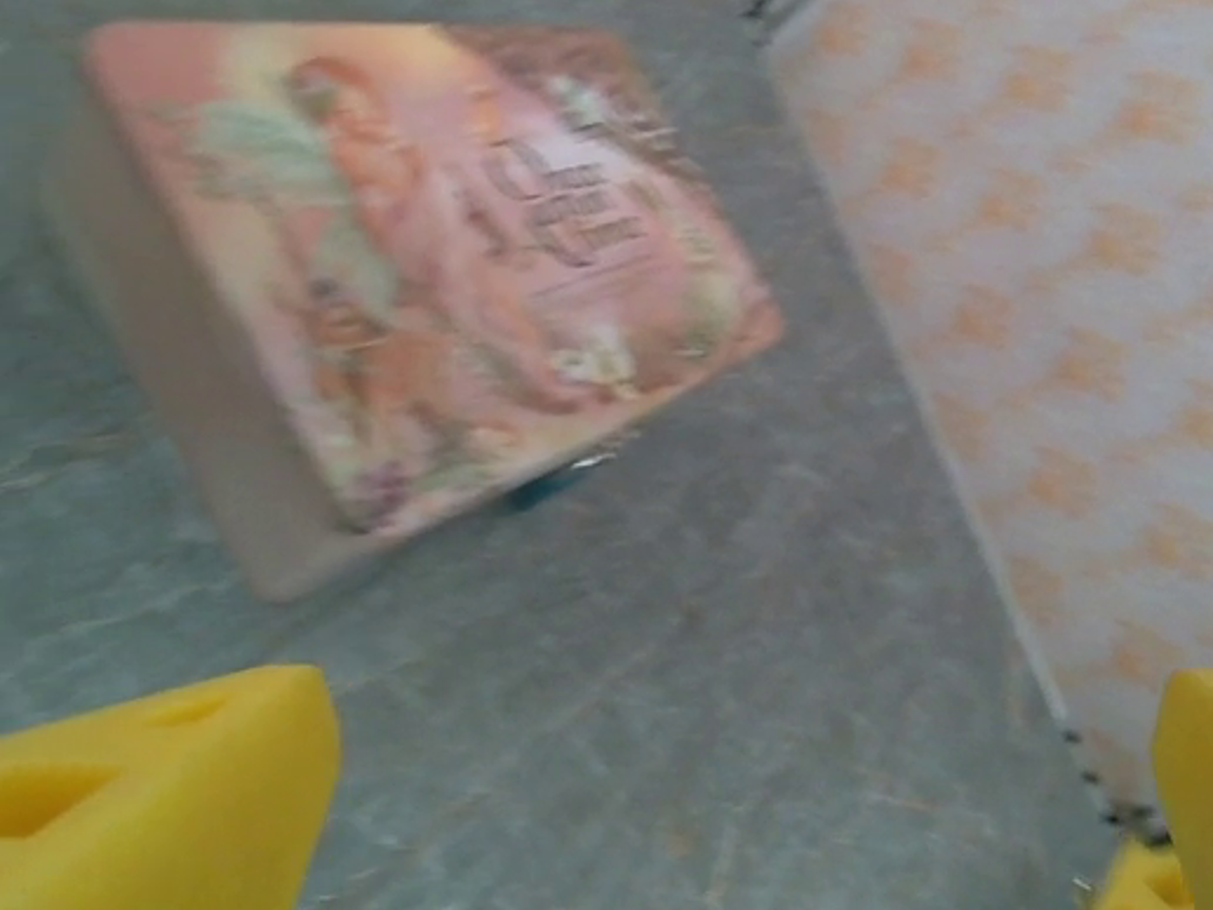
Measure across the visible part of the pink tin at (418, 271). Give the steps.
Real span: about 18.0 cm
Endpoints: (279, 22), (533, 478)
Apparent span = sqrt((533 - 279)^2 + (478 - 22)^2) = 522 px
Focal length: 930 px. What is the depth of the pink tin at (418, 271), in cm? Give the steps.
Distance = focal length * real span / apparent span = 930 * 18.0 / 522 = 32.1 cm
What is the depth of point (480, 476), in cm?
29.6
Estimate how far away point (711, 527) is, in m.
0.481
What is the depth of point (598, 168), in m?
0.405
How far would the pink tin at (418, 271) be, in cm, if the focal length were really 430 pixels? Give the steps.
Distance = focal length * real span / apparent span = 430 * 18.0 / 522 = 14.8 cm
